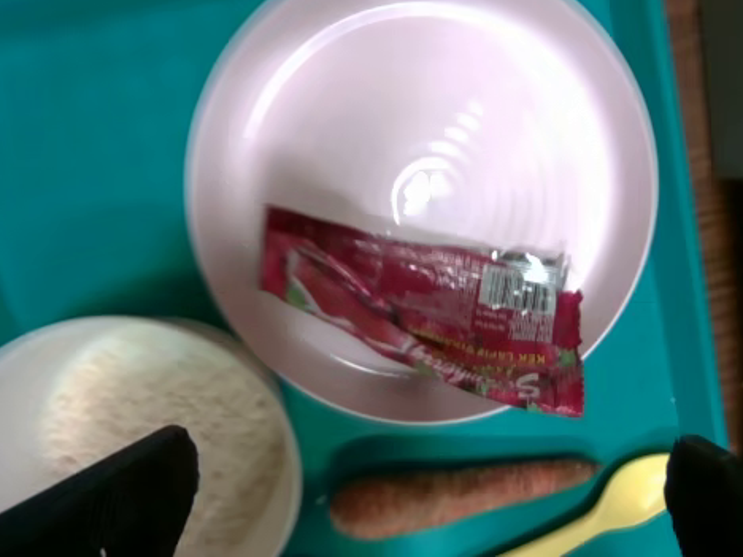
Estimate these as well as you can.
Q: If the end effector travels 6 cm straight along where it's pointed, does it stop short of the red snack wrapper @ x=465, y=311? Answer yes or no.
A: yes
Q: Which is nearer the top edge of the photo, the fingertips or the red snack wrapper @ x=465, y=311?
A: the red snack wrapper @ x=465, y=311
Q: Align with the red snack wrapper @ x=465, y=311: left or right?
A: right
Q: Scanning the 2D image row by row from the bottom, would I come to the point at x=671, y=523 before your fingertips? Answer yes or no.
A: yes
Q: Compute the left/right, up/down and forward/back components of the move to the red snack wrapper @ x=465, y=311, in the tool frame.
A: right by 1.4 cm / down by 3.8 cm / forward by 11.8 cm
